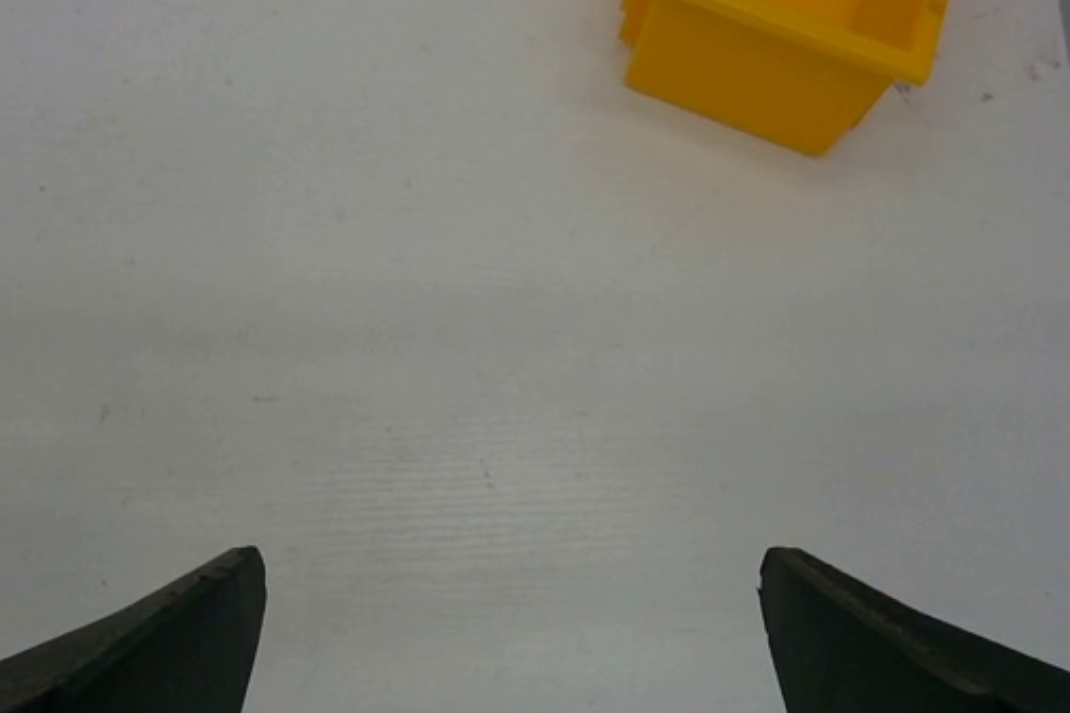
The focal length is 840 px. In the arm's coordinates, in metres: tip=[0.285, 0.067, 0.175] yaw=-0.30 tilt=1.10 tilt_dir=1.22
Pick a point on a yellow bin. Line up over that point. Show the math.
Yellow bin: pixel (775, 32)
Spot straight below the gripper: (475, 600)
Gap right in the picture ~ 0.110 m
Gap up in the picture ~ 0.215 m
Picture right, in the arm's axes = (cos(yaw), sin(yaw)) = (cos(-0.30), sin(-0.30)) = (0.955, -0.296)
Picture up, in the arm's axes = (-sin(yaw), cos(yaw)) = (0.296, 0.955)
Move = gap right * picture right + gap up * picture up = 0.110 * (0.955, -0.296) + 0.215 * (0.296, 0.955) = (0.169, 0.173) m
Target = tip + move = (0.285, 0.067) + (0.169, 0.173) = (0.454, 0.240) m
Length of the move = sqrt(0.169**2 + 0.173**2) = 0.242 m
Lined up before moving (within 0.02 m)? 0.242 >= 0.02, so no
